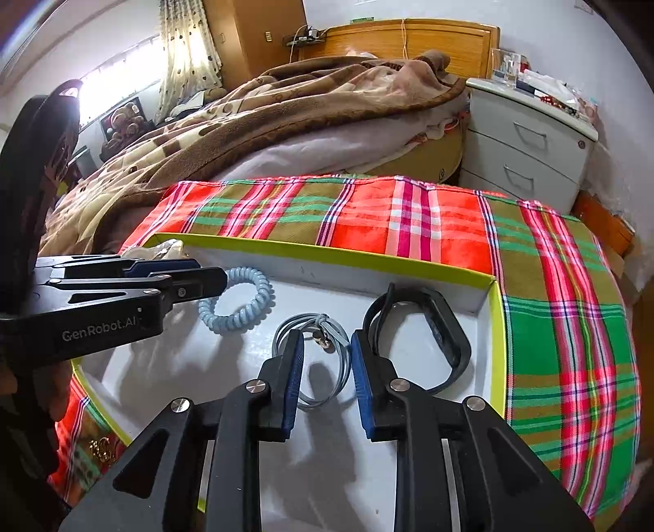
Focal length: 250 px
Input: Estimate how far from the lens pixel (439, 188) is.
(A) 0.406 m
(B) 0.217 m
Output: (B)
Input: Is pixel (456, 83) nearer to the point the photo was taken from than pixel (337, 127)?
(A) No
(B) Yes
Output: (A)
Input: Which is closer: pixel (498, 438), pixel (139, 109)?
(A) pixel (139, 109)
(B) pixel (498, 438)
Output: (B)
